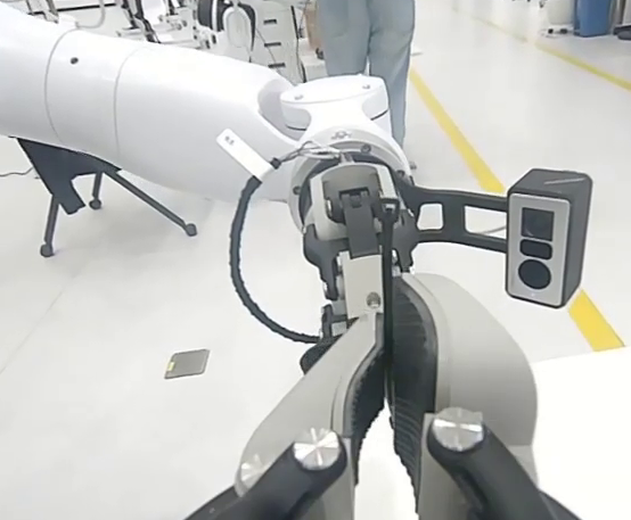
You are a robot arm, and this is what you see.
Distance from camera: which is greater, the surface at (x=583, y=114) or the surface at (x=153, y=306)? The surface at (x=583, y=114).
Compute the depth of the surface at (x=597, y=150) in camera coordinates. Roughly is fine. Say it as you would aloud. Nine feet.
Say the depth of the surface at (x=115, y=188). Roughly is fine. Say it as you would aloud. Ten feet.
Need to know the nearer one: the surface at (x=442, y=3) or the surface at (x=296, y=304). The surface at (x=296, y=304).
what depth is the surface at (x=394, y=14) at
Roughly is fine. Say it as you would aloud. Six feet.
